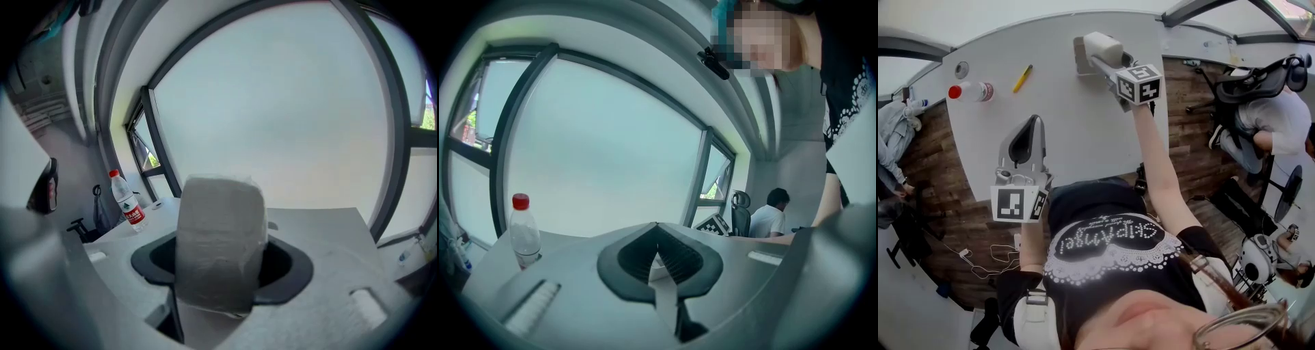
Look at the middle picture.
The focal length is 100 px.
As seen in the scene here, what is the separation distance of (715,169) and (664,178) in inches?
44.51

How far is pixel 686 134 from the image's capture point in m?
1.048

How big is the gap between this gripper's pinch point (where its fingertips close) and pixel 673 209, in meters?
1.016

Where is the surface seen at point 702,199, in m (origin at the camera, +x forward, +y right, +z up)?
(1.177, 0.536, -0.325)

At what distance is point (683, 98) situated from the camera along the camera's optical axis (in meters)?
0.778

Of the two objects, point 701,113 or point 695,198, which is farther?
point 695,198

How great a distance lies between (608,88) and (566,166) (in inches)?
24.70

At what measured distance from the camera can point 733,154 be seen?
5.017 ft

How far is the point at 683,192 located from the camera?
110.5 cm

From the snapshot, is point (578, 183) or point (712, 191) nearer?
point (578, 183)

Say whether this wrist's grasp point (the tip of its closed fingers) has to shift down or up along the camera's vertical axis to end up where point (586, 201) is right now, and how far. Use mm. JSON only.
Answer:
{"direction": "down", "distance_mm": 144}

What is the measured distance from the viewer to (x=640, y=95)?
0.735 m

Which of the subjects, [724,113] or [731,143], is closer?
[724,113]

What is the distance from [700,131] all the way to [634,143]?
2.829 feet

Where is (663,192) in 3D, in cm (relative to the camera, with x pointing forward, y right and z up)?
(96.3, 5.6, -18.8)

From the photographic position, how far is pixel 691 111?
91.5cm

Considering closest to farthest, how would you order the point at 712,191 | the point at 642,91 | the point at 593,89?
1. the point at 593,89
2. the point at 642,91
3. the point at 712,191

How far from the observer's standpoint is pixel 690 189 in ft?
3.711

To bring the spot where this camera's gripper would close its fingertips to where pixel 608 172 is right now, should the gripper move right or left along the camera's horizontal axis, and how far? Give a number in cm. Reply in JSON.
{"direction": "left", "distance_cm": 35.8}

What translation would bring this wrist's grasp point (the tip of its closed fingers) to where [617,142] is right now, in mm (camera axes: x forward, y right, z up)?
(582, -301, 273)

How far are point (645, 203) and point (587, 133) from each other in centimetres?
69.4

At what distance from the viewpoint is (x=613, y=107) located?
2.104ft

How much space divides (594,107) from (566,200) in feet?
2.165

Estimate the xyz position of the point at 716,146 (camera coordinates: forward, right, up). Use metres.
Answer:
(1.280, 0.790, 0.373)

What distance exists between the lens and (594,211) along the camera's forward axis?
0.648 meters

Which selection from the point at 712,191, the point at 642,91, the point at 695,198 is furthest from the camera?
the point at 712,191

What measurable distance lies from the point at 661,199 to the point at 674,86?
3.207ft
